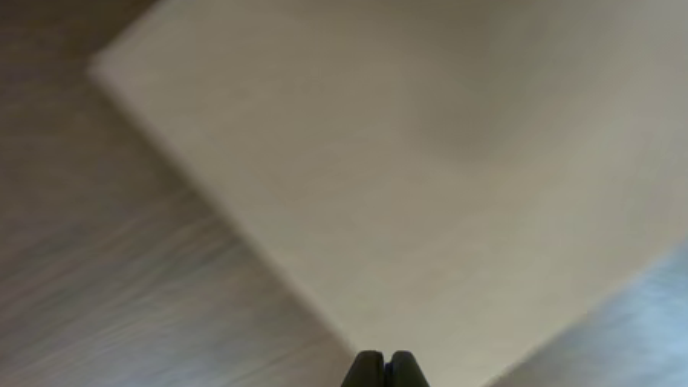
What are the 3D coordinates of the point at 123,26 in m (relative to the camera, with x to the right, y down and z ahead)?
(-0.090, -0.068, 0.214)

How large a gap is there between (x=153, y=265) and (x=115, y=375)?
0.061 meters

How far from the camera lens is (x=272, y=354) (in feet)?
0.826

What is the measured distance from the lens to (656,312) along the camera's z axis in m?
0.258

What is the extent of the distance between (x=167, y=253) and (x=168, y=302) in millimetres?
25

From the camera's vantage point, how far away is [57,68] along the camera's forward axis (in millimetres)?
216

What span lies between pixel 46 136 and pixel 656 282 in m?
0.306

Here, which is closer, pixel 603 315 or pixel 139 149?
pixel 139 149

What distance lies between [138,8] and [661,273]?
285 millimetres

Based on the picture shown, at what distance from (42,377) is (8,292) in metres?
0.044

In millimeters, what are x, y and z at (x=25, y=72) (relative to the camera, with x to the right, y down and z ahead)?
(-129, -49, 216)

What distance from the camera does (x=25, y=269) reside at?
0.236 metres

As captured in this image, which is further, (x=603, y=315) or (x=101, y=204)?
(x=603, y=315)

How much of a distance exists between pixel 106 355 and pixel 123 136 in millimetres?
106

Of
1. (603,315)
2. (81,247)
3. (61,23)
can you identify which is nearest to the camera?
(61,23)

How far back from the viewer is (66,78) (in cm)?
21.7

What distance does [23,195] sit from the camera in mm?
228

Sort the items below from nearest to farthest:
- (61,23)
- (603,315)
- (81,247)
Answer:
(61,23) → (81,247) → (603,315)

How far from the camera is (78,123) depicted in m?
0.222

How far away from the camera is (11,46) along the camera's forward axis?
8.41 inches

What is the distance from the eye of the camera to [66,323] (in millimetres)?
243

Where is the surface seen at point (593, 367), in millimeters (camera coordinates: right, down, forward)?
(140, 98, 263)
